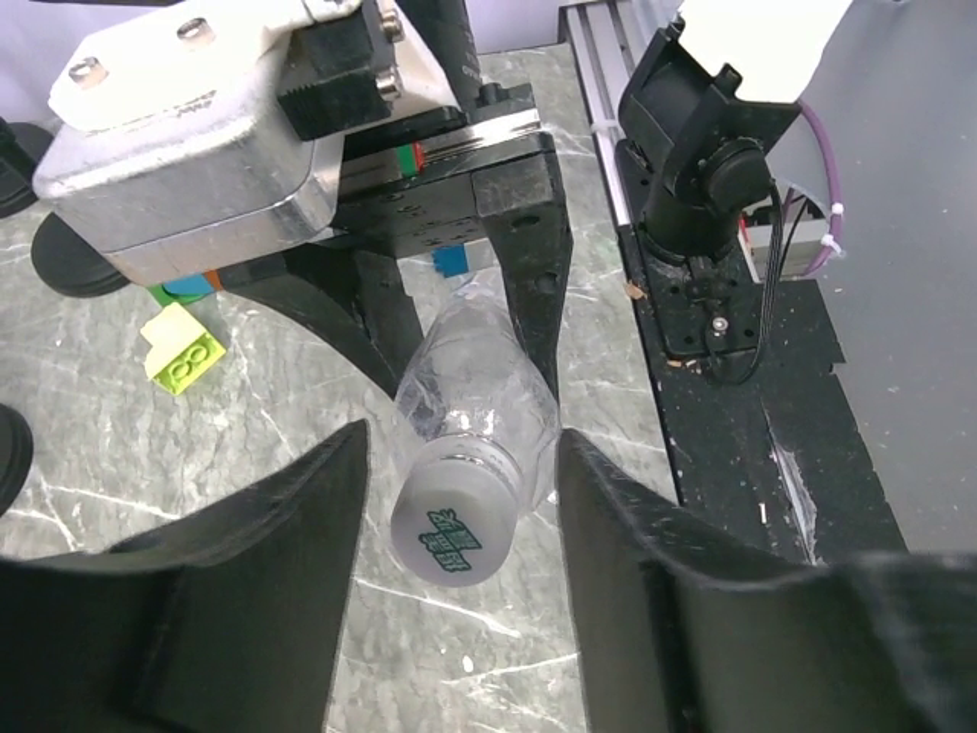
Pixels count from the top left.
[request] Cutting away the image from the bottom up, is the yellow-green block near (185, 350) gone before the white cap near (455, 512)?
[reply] no
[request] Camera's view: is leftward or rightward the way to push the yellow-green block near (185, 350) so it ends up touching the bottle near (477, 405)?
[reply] rightward
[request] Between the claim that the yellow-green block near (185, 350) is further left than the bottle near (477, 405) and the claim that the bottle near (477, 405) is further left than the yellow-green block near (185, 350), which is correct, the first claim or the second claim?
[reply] the first claim
